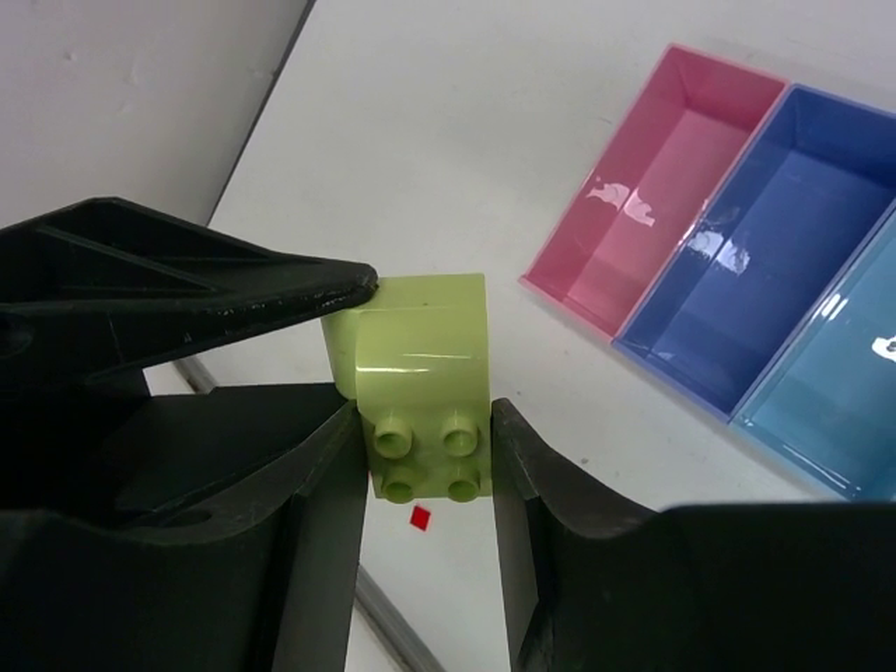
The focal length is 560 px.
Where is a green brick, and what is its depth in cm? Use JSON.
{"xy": [422, 352], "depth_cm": 13.4}
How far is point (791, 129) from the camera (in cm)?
31.9
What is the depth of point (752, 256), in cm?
34.6
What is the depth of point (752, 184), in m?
0.33
